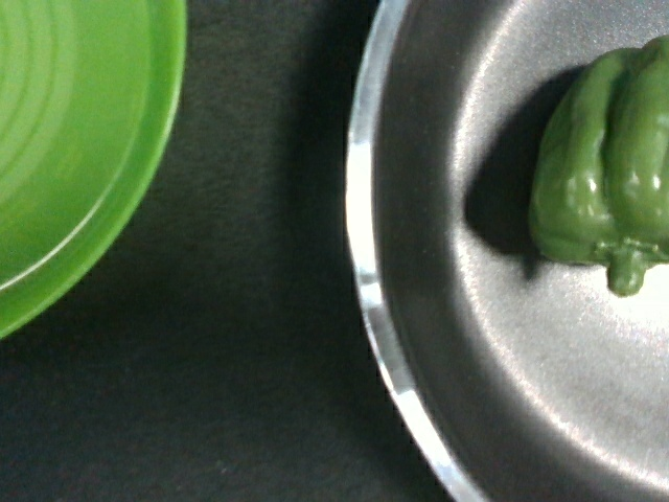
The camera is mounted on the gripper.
How far into the scene is pixel (165, 234), counting from the camera? I need it in cm.
Answer: Pixel (165, 234) sits about 18.4cm away.
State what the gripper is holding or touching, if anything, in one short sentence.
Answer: No gripper is visible in the photo, and nothing is seen being held.
How far away from the viewer does pixel (312, 363) sit? I need it in cm.
Answer: The camera is 18.4cm from pixel (312, 363).
Give me the difference in range between the green plate @ (73, 137) and the pepper @ (606, 177), the first being farther. I need it in cm.
Answer: Just about 3.7cm.
Give the depth of pixel (190, 73) relative to the camera. I need it in cm.
Answer: Approximately 18.5cm.
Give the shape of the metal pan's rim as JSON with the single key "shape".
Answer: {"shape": "round"}
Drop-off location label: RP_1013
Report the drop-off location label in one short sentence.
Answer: The drop-off location label is RP_1013.
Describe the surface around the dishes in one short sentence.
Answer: The surface is dark, nearly black.
